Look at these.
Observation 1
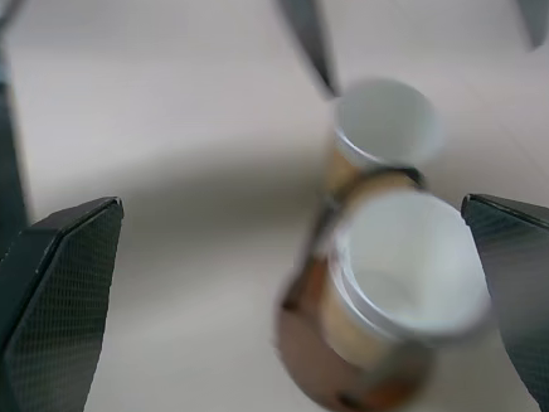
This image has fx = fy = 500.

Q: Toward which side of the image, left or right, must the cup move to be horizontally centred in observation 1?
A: left
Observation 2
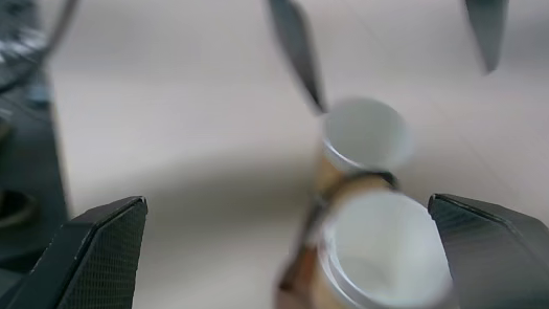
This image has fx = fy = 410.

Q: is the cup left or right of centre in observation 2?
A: right
